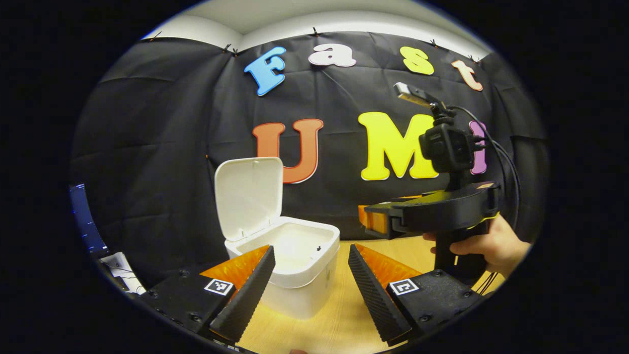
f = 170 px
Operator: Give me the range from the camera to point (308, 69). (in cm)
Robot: 60.6 cm, roughly.
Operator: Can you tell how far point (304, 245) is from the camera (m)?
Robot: That's 0.380 m.
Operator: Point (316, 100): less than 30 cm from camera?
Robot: No
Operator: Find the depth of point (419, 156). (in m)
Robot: It's 0.529 m away.
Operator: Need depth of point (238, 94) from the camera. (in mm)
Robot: Roughly 662 mm.
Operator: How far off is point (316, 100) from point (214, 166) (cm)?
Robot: Best guess: 58.4 cm.
